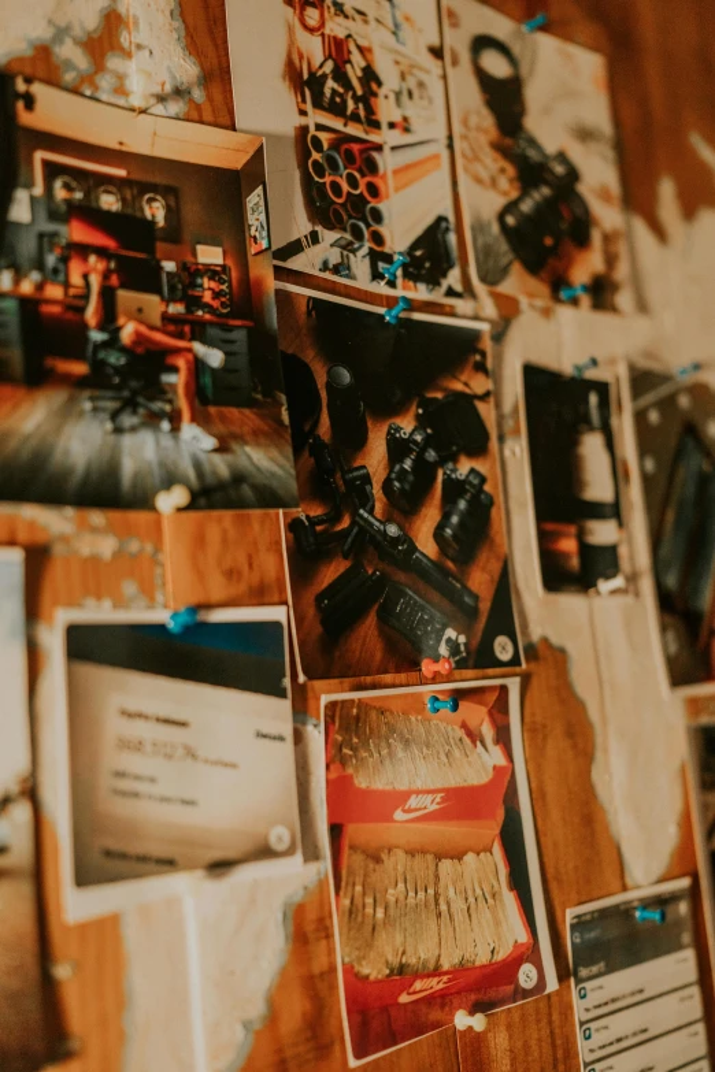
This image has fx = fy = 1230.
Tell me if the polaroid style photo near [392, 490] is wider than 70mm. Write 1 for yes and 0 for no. 1
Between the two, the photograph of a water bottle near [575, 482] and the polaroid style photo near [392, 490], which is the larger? the polaroid style photo
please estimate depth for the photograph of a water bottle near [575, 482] around 561mm
